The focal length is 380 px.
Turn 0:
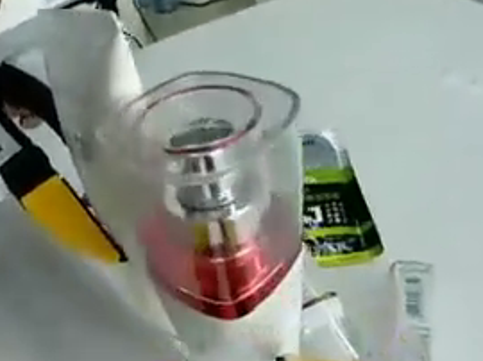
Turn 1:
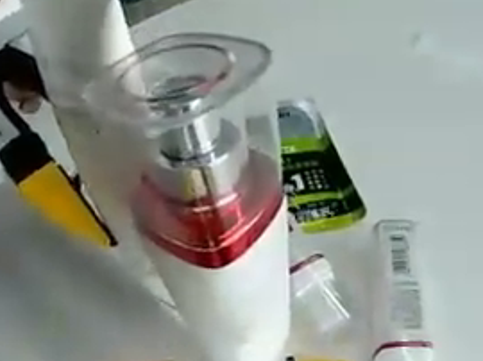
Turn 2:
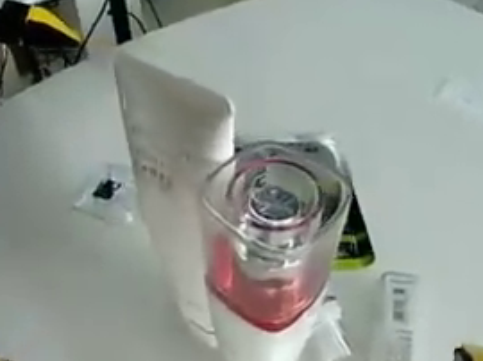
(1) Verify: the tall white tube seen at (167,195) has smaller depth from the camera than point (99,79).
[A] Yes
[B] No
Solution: [A] Yes
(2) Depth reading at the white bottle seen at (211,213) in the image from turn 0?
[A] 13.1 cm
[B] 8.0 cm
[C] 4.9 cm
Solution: [B] 8.0 cm
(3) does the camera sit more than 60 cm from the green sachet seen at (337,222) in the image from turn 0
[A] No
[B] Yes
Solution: [A] No
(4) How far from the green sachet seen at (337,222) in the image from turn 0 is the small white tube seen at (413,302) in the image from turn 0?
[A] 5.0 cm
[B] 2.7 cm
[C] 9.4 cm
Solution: [C] 9.4 cm
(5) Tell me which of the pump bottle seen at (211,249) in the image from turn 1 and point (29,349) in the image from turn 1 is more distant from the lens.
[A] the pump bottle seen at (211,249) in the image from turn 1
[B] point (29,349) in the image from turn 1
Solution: [B] point (29,349) in the image from turn 1
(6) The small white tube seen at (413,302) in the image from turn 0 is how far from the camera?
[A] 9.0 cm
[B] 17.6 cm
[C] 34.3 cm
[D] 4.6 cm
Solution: [B] 17.6 cm
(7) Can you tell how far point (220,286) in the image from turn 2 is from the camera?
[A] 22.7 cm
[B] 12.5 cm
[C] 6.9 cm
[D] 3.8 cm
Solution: [B] 12.5 cm
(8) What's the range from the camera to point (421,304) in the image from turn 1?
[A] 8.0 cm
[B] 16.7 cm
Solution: [B] 16.7 cm
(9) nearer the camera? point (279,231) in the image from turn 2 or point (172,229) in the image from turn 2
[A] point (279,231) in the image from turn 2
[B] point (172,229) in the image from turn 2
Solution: [A] point (279,231) in the image from turn 2
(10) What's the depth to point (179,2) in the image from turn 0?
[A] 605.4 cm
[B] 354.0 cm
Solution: [B] 354.0 cm
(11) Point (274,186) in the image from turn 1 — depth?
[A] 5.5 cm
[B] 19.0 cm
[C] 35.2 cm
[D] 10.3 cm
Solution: [D] 10.3 cm
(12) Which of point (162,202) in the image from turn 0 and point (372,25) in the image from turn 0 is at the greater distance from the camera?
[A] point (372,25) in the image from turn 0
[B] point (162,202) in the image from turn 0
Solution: [A] point (372,25) in the image from turn 0
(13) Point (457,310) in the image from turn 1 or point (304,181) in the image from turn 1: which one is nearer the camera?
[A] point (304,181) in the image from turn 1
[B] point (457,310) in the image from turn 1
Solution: [B] point (457,310) in the image from turn 1
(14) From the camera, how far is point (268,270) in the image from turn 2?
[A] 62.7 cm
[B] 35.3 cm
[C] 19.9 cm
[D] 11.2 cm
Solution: [D] 11.2 cm
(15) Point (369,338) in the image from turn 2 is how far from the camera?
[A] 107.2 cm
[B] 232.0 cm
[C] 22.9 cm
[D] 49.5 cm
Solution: [C] 22.9 cm
